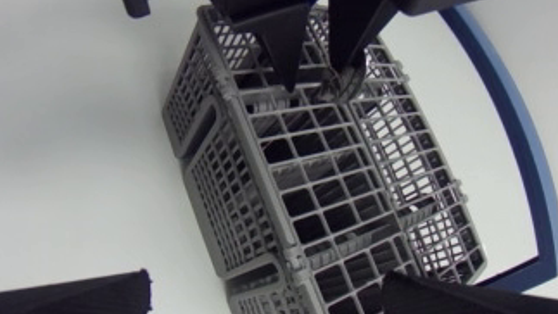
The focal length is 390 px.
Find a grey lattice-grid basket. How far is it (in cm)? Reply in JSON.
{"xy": [323, 188], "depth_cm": 21.6}
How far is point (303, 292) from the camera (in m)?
0.184
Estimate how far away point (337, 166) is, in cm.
22.1
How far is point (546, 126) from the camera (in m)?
0.588
